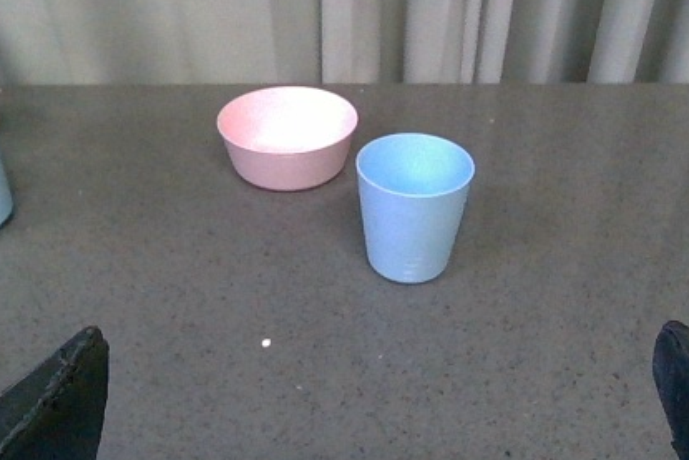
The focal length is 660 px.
1. how far forward must the claw go to be level with the cup @ (414, 176)
34.6 centimetres
2. From the jaws, how far left or right is the cup @ (414, 176)?
5.6 centimetres right
